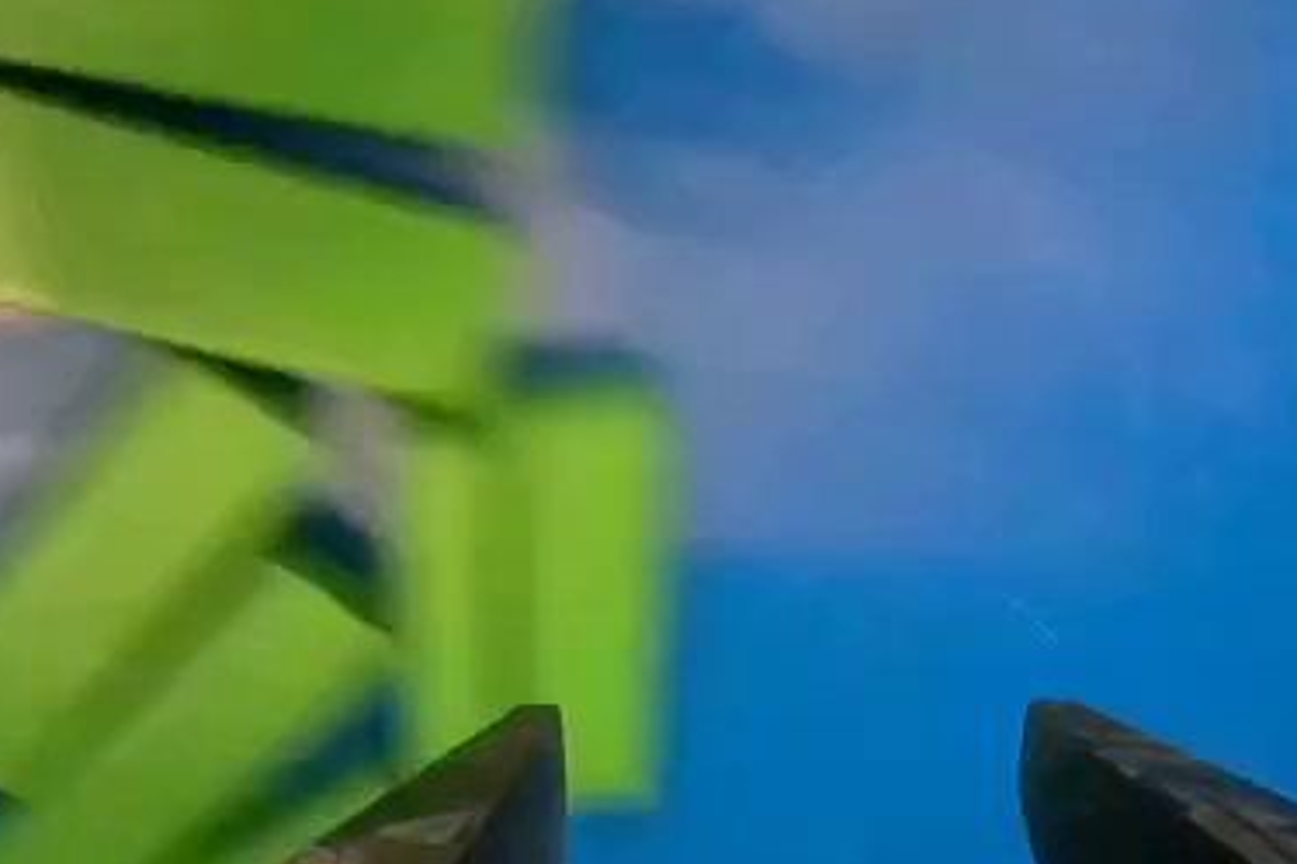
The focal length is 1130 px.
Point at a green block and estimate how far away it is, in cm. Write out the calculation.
Position in the image: (161, 511)
Edges: (16, 525), (164, 645)
Size in pixels = √((164 - 16)² + (645 - 525)²) = 191 px
Real size ≈ 2.6 cm
Distance from the camera = focal length · real size / size in pixels = 1130 · 2.6 / 191 = 15.4 cm
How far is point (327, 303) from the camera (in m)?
0.140
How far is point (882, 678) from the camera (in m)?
0.216
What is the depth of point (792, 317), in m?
0.176
